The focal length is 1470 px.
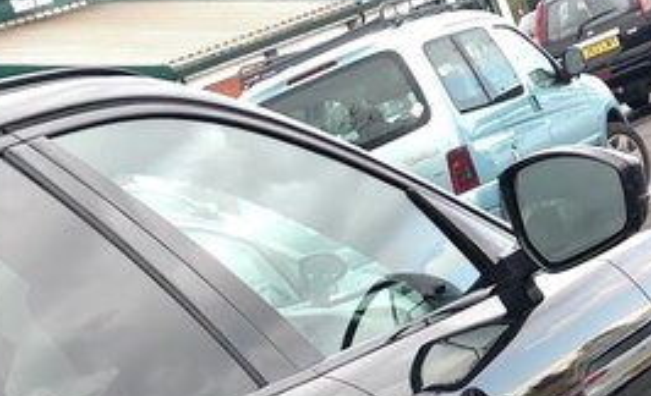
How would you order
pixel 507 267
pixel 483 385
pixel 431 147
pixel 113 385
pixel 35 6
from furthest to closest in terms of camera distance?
pixel 35 6
pixel 431 147
pixel 507 267
pixel 483 385
pixel 113 385

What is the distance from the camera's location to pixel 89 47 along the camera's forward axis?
99.7 feet

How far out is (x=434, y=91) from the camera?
29.1ft

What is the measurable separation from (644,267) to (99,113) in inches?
47.9

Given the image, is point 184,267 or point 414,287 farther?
point 414,287

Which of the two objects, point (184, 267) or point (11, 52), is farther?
point (11, 52)

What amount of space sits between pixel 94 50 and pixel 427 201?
27.7 m

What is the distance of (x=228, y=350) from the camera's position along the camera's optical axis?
1916 millimetres

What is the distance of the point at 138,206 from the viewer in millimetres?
1991

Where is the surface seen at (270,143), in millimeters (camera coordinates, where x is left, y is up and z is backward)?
(93, 93, -2479)

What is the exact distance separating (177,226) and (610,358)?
84cm

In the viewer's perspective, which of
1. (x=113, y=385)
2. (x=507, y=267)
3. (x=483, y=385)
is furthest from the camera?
(x=507, y=267)

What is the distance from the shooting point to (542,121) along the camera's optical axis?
9800 millimetres

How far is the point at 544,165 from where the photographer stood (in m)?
2.77

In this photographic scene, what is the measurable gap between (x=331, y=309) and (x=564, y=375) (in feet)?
1.25

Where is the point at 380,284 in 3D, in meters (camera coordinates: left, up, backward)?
(-0.09, -0.15, -2.47)

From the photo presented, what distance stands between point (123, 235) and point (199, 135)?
43cm

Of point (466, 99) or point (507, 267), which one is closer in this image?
point (507, 267)

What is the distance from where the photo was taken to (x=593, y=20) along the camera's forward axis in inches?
754

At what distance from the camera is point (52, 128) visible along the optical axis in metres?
2.00

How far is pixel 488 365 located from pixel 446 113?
6.67 m

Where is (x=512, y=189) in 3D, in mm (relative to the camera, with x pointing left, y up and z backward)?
(-344, 15, -2732)

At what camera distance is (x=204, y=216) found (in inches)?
86.3
